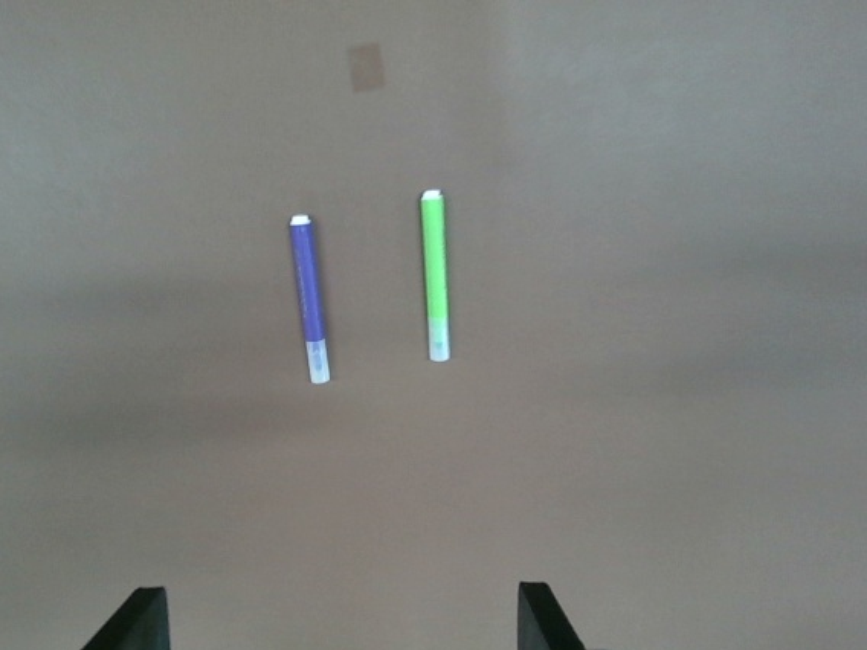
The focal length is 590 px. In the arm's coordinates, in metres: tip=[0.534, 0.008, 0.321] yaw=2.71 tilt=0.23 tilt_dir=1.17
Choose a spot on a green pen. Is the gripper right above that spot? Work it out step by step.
Green pen: pixel (431, 205)
Spot straight below the gripper: (365, 321)
Offset right in the image ≈ 0.053 m
Offset up in the image ≈ 0.089 m
Image right, in the arm's axes = (cos(yaw), sin(yaw)) = (cos(2.71), sin(2.71)) = (-0.908, 0.418)
Image up, in the arm's axes = (-sin(yaw), cos(yaw)) = (-0.418, -0.908)
Move = offset right × image right + offset up × image up = 0.053 × (-0.908, 0.418) + 0.089 × (-0.418, -0.908) = (-0.085, -0.059) m
Goal = tip + move = (0.534, 0.008) + (-0.085, -0.059) = (0.449, -0.051) m
Length of the move = √((-0.085)² + (-0.059)²) = 0.103 m
Lined up (within 0.02 m)? 0.103 ≥ 0.02, so no
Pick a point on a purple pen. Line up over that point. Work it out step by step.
Purple pen: pixel (302, 229)
Spot straight below the gripper: (365, 321)
Offset right in the image ≈ -0.045 m
Offset up in the image ≈ 0.073 m
Image right, in the arm's axes = (cos(yaw), sin(yaw)) = (cos(2.71), sin(2.71)) = (-0.908, 0.418)
Image up, in the arm's axes = (-sin(yaw), cos(yaw)) = (-0.418, -0.908)
Move = offset right × image right + offset up × image up = -0.045 × (-0.908, 0.418) + 0.073 × (-0.418, -0.908) = (0.010, -0.085) m
Goal = tip + move = (0.534, 0.008) + (0.010, -0.085) = (0.544, -0.077) m
Length of the move = √(0.010² + (-0.085)²) = 0.086 m
Lined up already (within 0.02 m)? 0.086 ≥ 0.02, so no
